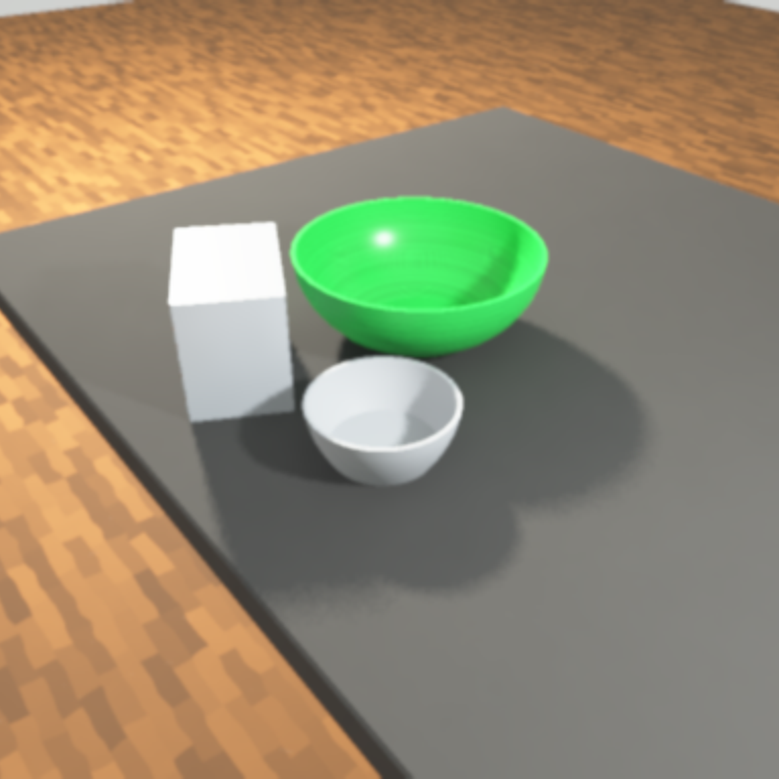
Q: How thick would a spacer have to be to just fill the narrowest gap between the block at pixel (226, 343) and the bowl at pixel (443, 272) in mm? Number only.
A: 10
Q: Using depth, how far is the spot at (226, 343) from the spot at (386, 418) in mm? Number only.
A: 118
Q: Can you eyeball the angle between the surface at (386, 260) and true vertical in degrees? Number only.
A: 43
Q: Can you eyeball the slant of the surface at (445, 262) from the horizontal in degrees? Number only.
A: 45
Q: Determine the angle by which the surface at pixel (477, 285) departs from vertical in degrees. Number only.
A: 51
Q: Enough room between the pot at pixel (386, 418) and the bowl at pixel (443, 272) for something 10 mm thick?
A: yes
